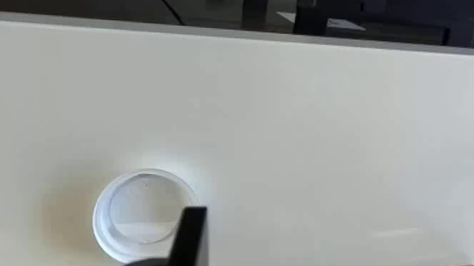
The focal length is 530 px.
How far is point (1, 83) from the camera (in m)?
0.390
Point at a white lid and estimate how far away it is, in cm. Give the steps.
Location: (142, 202)
Edges: (114, 258), (164, 171)
Size in the image = sqrt((164 - 114)^2 + (258 - 171)^2) = 100 px
Physical size ≈ 9.4 cm
Depth = focal length * physical size / size in the image = 530 * 9.4 / 100 = 49.8 cm
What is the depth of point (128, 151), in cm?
43.7
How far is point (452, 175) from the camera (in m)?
0.538
